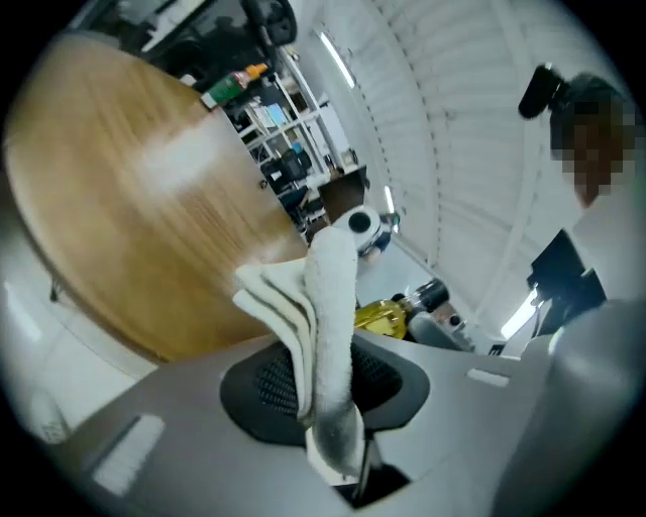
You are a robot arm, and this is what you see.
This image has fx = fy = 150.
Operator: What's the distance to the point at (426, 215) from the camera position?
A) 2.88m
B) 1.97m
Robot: A
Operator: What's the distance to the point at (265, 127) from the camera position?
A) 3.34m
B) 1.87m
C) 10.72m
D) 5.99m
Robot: B
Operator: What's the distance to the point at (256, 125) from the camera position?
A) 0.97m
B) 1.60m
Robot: B
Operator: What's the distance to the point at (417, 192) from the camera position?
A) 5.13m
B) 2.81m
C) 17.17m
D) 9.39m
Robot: B
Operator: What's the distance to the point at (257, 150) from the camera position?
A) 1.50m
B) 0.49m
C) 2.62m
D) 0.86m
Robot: C
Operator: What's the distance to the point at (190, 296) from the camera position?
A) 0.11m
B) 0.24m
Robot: A
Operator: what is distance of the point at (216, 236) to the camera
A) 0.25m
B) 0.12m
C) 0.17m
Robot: C
